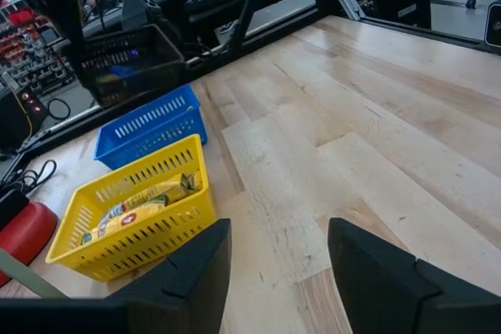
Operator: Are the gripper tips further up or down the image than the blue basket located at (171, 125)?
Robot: The gripper tips are further down in the image.
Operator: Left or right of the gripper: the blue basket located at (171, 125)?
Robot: Left!
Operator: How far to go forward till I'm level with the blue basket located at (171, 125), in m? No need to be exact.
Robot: Looks like 0.32 metres.
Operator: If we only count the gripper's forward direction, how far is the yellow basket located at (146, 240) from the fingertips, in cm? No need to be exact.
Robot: 15 centimetres along the approach axis.
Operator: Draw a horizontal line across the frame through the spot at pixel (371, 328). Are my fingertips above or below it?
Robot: The fingertips appear above the spot at pixel (371, 328) in the frame.
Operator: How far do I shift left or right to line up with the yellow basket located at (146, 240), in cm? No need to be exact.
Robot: I'd say 10 centimetres left.
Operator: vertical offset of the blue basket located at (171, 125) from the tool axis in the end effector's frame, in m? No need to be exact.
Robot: It's 0.03 metres down in the gripper's frame.
